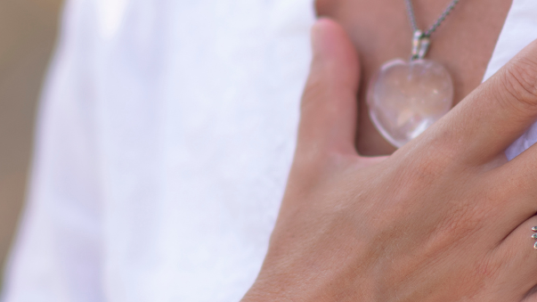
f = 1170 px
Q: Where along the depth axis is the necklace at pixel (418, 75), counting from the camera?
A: 35.3 centimeters
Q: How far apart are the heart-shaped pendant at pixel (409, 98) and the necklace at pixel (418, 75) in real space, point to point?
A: 0.8 centimeters
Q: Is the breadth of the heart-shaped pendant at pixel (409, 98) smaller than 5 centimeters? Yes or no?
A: Yes
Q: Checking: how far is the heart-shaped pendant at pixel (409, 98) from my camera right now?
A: 35.1 centimeters
